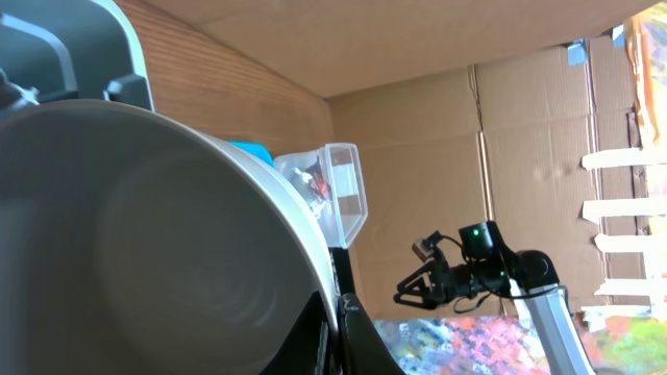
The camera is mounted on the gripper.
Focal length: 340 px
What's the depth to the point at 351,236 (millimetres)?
Approx. 655 mm.
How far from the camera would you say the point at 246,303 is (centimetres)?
Approx. 12.6 cm.
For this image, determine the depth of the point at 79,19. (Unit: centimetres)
Approx. 17.1 cm.
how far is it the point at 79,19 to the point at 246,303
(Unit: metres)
Approx. 0.168 m.
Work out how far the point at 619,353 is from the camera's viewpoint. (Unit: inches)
Approx. 41.3 in.
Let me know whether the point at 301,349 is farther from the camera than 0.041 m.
Yes.
